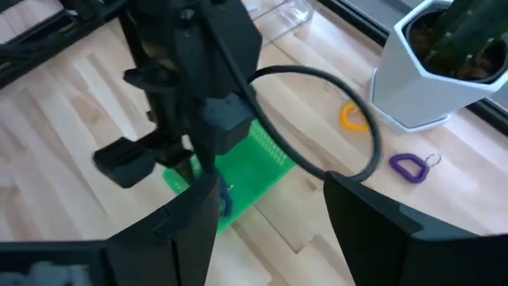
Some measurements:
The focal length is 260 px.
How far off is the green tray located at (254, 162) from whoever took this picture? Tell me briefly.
Roughly 0.402 m.
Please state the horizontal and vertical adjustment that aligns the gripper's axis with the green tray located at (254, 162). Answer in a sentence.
It's 0.008 m left and 0.114 m down.
